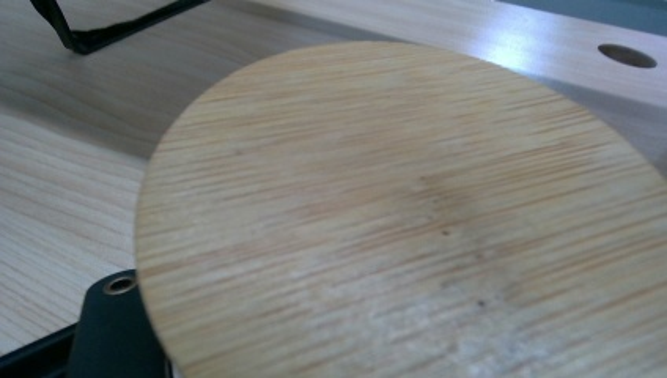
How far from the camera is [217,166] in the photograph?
64 millimetres

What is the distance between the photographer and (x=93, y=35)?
0.787ft

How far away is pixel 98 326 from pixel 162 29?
0.27 meters

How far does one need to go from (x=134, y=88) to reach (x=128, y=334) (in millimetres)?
183

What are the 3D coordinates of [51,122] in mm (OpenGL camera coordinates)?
(-146, 35, -176)

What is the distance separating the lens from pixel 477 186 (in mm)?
65

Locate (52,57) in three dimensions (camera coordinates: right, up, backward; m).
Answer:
(-0.181, 0.085, -0.219)

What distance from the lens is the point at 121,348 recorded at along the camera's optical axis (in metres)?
0.06

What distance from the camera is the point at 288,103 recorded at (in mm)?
76

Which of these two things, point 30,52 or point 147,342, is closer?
point 147,342

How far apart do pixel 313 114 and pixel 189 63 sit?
0.20 m

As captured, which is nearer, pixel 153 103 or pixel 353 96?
pixel 353 96

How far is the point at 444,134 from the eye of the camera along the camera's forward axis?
7.4 centimetres

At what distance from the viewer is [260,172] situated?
0.207 ft

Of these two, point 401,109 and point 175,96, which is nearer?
point 401,109

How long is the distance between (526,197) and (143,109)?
0.645ft

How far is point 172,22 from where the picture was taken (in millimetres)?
275
